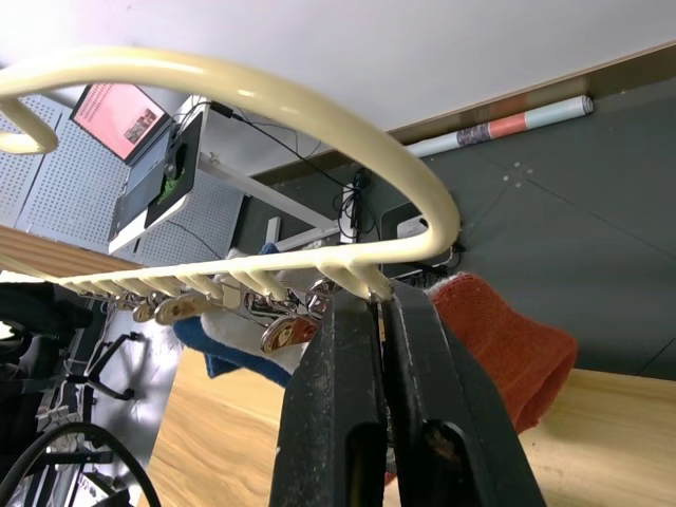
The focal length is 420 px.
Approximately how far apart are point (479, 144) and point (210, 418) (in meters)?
1.01

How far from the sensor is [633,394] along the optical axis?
257 millimetres

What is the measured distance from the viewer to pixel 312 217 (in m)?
1.39

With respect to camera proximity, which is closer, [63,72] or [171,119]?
[63,72]

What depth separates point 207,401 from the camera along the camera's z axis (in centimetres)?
57.9

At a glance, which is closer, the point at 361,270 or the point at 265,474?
the point at 361,270

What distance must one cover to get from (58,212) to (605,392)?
5.718 ft

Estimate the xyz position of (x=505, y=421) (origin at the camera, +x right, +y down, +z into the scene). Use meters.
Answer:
(0.025, 0.026, 0.063)

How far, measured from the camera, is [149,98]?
1.24 metres

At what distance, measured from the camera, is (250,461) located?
0.47 metres

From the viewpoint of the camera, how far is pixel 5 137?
0.372ft

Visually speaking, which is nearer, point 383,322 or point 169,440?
point 383,322

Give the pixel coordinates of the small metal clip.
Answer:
[283, 334]

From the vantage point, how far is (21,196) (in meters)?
1.43

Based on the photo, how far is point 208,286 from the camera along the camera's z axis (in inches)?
4.32

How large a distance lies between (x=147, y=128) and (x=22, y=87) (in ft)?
4.60

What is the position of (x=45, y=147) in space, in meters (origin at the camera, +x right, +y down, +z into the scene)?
(-0.080, -0.028, 0.111)
